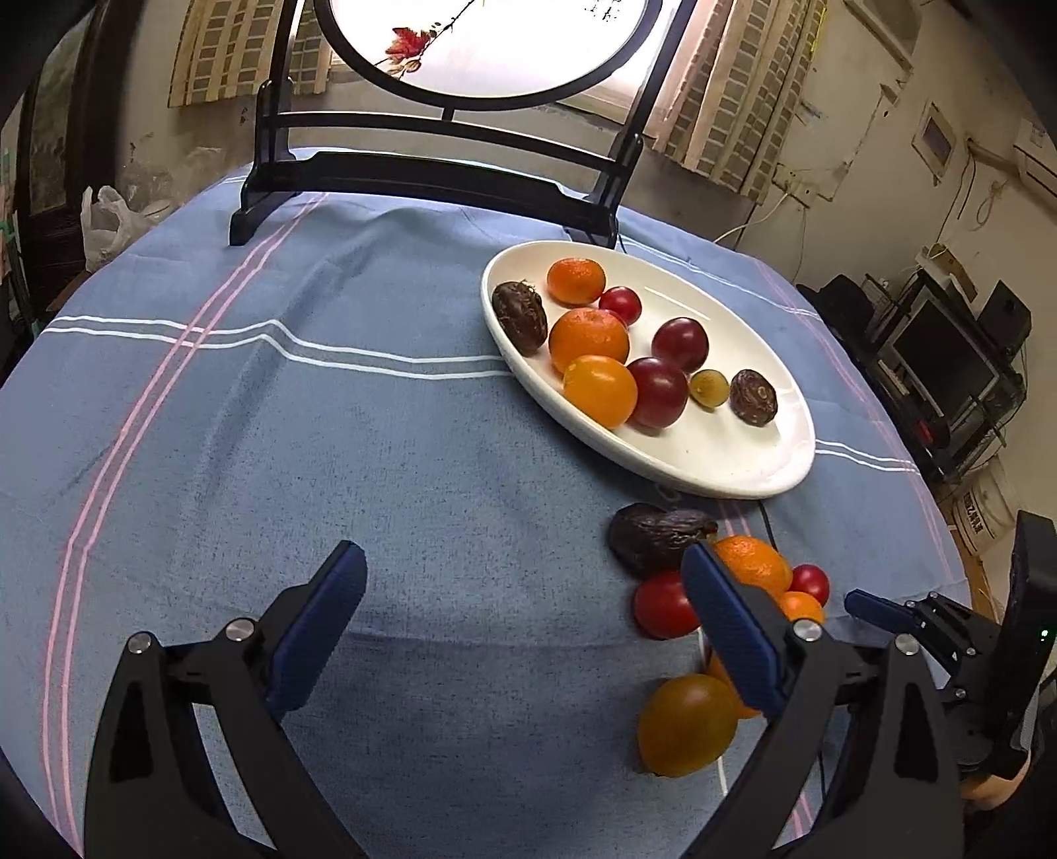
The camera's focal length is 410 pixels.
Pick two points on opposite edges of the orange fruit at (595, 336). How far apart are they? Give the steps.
Physical size: about 4.5 cm
Edges: (548, 345), (626, 331)
Size in the image = sqrt((626 - 548)^2 + (345 - 331)^2) = 79 px
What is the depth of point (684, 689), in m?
0.115
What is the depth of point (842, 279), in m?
0.913
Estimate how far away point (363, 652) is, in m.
0.118
